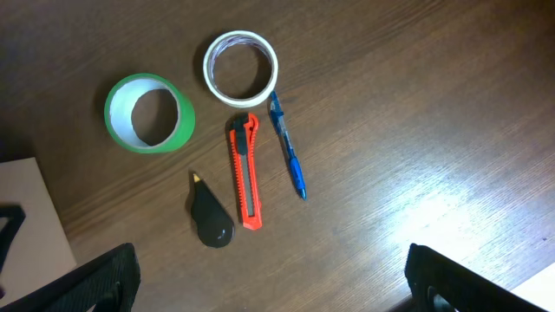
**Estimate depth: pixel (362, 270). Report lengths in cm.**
37.5

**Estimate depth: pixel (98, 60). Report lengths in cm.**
36.0

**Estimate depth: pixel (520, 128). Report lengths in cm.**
37.9

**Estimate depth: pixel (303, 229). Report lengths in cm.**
37.2

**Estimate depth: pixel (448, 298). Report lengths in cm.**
7.4

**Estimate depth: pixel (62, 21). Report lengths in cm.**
35.8

